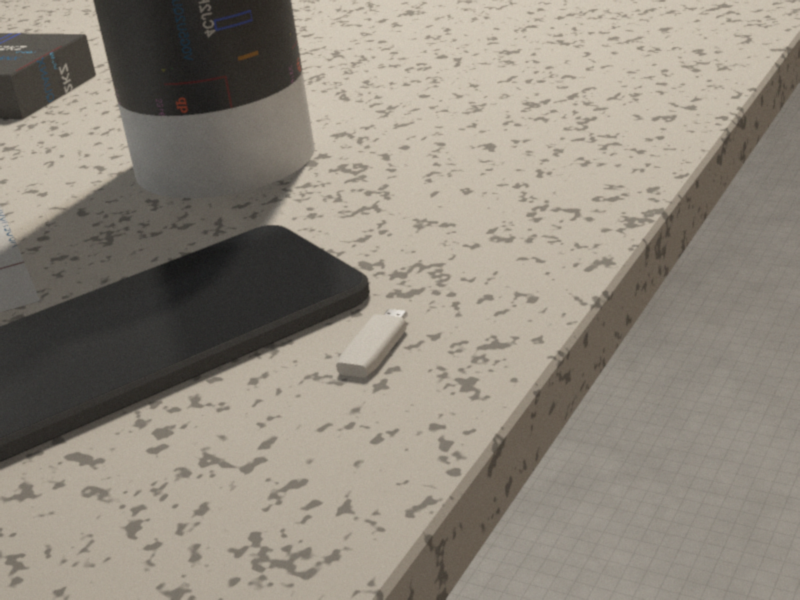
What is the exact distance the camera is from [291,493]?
367mm

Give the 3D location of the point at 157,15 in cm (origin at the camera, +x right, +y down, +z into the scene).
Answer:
(-10.3, -12.1, 52.8)

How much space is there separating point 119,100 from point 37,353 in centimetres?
16.9

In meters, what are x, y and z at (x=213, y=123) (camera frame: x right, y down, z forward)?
(-0.083, -0.078, 0.551)

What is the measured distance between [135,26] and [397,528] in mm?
283

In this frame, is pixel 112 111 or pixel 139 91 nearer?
pixel 139 91

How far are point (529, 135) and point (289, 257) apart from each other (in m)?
0.158

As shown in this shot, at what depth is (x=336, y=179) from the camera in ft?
1.867

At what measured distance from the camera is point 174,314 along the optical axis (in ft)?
1.496

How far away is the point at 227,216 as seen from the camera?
54.7cm

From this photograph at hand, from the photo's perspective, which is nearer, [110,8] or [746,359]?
[110,8]

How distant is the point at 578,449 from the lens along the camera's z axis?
159.9 centimetres

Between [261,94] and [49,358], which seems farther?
[261,94]

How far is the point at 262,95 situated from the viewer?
1.822 feet

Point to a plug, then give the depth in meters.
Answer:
[372,344], 0.425 meters

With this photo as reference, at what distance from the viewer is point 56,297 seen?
0.498 m

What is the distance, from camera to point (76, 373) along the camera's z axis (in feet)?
1.400

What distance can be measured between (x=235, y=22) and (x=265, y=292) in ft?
0.456
